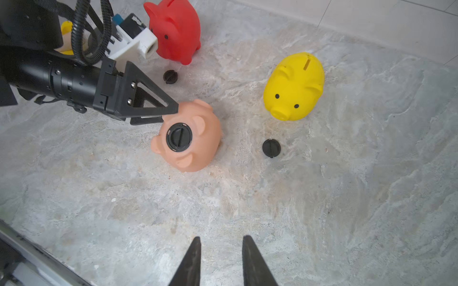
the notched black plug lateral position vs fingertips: 2.7 inches left
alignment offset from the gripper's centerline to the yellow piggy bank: 4.7 inches right / 2.3 inches up
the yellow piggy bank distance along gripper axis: 8.7 inches
